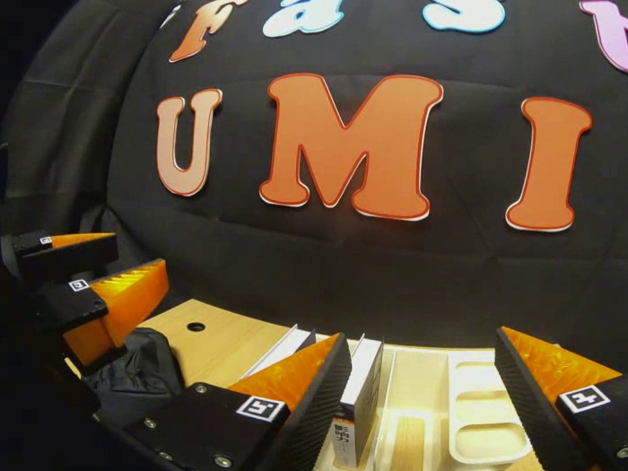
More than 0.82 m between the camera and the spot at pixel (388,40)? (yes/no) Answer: No
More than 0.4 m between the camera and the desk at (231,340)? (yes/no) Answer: Yes
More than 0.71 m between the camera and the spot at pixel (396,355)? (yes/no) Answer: No
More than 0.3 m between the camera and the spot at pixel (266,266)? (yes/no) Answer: Yes
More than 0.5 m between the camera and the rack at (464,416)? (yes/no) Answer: No
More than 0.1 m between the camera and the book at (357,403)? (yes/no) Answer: Yes
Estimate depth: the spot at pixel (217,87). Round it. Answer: The range from the camera to the spot at pixel (217,87) is 0.60 m.
